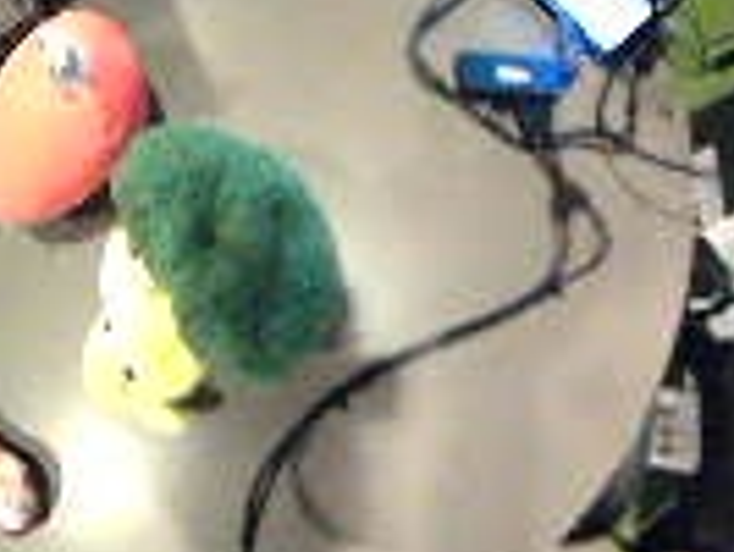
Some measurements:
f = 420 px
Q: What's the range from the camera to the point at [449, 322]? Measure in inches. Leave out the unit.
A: 11.5
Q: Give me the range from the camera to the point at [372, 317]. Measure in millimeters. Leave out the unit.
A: 283
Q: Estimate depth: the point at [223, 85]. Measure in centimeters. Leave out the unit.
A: 28.7
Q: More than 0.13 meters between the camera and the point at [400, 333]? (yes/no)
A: Yes
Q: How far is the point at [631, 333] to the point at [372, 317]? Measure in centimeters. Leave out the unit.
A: 22.8
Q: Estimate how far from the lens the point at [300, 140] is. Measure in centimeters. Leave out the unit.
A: 28.9
